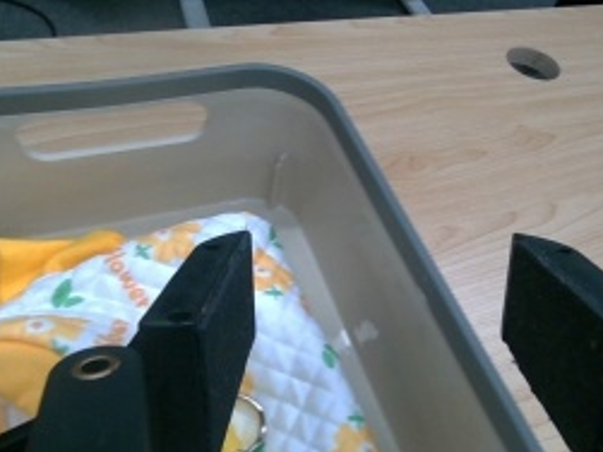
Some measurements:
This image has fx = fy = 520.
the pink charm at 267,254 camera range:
Not visible
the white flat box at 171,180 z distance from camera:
No white flat box in view
